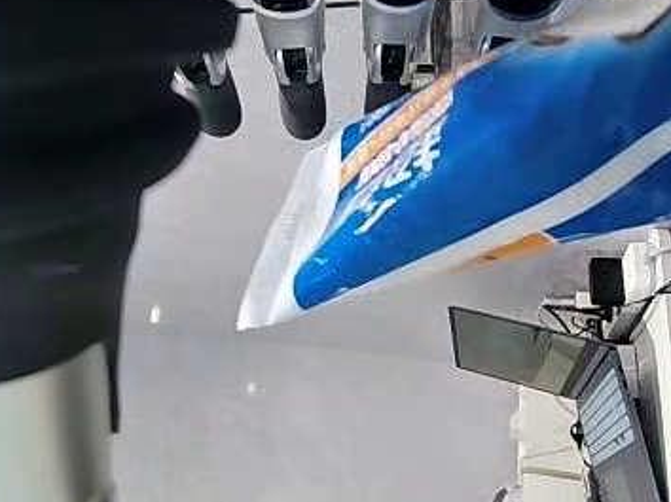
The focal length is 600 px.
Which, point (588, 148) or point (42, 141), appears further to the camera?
point (588, 148)

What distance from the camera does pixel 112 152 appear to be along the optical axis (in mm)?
69

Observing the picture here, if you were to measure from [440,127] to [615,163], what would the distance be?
0.095 ft

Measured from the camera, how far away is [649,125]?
0.089m

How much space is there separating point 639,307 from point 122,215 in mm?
884

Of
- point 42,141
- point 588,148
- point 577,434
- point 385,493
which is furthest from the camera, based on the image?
point 385,493

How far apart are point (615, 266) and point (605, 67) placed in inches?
34.54

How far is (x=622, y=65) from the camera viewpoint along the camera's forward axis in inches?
3.54

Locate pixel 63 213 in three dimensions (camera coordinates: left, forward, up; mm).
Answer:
(31, 70, 4)

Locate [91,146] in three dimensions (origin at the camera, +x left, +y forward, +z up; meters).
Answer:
(0.027, 0.066, 0.011)

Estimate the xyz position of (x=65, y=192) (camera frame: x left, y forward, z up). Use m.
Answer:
(0.029, 0.066, 0.006)

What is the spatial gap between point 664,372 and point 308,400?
832mm

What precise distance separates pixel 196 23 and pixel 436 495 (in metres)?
1.298

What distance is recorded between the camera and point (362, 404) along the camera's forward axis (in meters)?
1.378

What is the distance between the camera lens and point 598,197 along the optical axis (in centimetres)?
9.4

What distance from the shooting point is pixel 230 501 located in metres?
1.308

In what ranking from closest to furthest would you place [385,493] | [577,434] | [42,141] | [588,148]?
[42,141] < [588,148] < [577,434] < [385,493]

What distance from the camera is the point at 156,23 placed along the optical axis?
67 millimetres

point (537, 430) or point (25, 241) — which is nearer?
point (25, 241)

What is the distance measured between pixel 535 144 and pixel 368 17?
0.085 m

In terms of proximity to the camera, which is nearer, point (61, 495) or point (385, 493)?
point (61, 495)

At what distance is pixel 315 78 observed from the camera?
20.6 cm

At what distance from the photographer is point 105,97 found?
0.065 m
